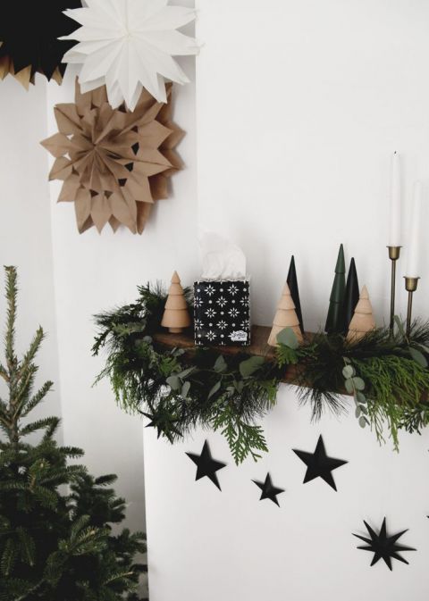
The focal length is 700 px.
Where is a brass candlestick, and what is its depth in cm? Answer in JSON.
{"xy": [393, 260], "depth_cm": 131.0}
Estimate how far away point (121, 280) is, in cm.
192.3
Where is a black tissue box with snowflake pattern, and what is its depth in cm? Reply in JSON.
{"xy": [222, 313], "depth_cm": 142.0}
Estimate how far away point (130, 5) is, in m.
1.55
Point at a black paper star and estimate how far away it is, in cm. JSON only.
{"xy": [383, 545], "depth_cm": 135.3}
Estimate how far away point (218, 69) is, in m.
1.51
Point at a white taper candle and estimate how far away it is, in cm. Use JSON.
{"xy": [415, 233], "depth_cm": 127.7}
